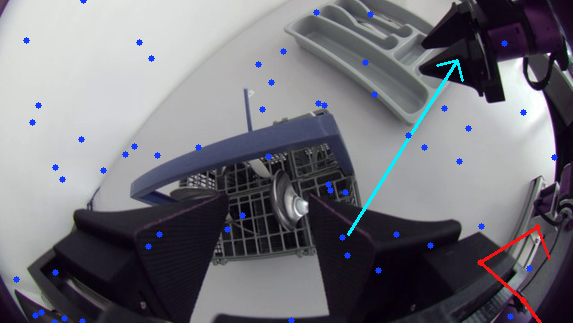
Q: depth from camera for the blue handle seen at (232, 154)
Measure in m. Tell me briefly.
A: The camera is 0.127 m from the blue handle seen at (232, 154).
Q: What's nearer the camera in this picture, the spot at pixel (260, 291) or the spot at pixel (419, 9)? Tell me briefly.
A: The spot at pixel (260, 291) is the nearer one.
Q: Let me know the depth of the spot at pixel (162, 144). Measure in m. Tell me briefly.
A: The spot at pixel (162, 144) sits about 0.501 m away.
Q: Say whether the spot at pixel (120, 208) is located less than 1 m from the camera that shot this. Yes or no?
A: yes
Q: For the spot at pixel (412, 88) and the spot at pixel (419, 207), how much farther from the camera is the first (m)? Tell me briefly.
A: The spot at pixel (412, 88) sits 0.063 m further back.
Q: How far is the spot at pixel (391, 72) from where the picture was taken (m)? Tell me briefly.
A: Maybe 0.335 m.
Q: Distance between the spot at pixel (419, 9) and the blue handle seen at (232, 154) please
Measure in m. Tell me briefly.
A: Somewhere around 0.683 m.
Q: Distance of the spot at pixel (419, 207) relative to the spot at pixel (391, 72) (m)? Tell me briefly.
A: About 0.253 m, straight-line.
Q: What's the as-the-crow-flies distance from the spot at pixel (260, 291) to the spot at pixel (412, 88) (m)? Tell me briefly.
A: I'd say 0.445 m.
